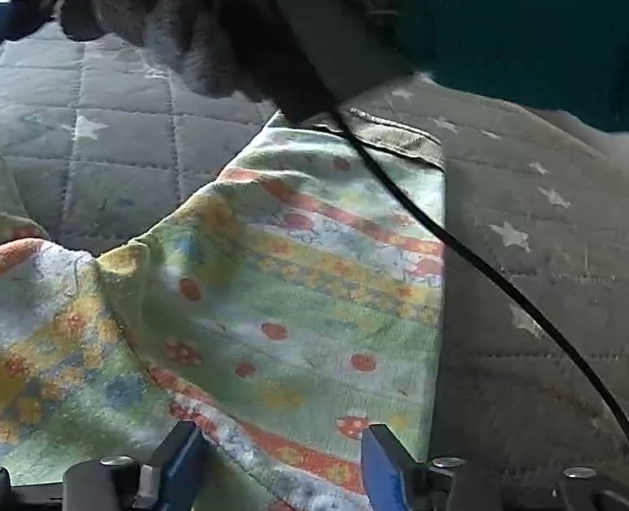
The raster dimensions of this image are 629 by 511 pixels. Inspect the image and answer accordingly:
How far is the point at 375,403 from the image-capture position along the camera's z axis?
20.1 centimetres

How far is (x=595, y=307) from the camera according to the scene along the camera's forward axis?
0.974 ft

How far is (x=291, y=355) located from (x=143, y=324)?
0.172 feet

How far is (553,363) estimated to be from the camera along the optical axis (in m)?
0.25

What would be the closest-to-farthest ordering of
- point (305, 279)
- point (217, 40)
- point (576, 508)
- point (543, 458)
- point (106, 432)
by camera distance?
point (576, 508) < point (106, 432) < point (217, 40) < point (543, 458) < point (305, 279)

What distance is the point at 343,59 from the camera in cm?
17.8

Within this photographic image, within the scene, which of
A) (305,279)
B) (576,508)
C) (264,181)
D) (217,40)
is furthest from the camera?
(264,181)

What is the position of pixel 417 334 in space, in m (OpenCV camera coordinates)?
(0.041, 0.031, 0.234)

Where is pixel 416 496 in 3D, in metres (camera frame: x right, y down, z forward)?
(0.019, 0.043, 0.100)

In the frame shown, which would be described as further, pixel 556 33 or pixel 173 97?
pixel 173 97

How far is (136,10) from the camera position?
0.604 feet

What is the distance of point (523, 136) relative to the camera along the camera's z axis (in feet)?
1.50

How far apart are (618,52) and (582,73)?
15 mm

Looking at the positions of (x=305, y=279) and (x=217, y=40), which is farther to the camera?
(x=305, y=279)

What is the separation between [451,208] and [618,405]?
0.14 metres

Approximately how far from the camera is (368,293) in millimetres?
245

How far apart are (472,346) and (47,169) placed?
202mm

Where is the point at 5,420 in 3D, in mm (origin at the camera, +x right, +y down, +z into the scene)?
(-89, 47, 152)

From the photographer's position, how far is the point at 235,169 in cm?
27.8

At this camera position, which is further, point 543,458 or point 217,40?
point 543,458

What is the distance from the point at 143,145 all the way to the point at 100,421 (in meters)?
0.16

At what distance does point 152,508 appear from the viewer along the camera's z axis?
0.302 feet

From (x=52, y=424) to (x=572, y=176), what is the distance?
15.62 inches
